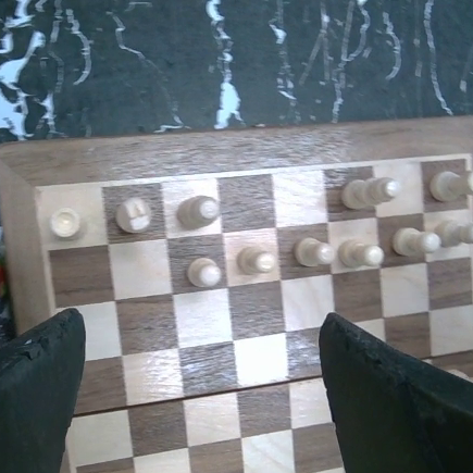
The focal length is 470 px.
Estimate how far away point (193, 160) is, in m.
0.25
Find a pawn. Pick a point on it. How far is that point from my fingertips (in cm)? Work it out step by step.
Where the fingertips would meet: pixel (200, 321), depth ≈ 14.9 cm
Pawn: pixel (413, 244), depth ≈ 26.5 cm
Forward = object depth - fingertip depth = 26.5 - 14.9 = 11.6 cm
Right of the fingertips ≈ 11.9 cm
Down from the fingertips ≈ -3.0 cm
Straight-line distance = sqrt(forward^2 + right^2 + down^2) = sqrt(11.6^2 + 11.9^2 + (-3.0)^2) = 16.9 cm
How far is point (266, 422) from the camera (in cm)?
26.9
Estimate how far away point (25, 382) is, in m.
0.10
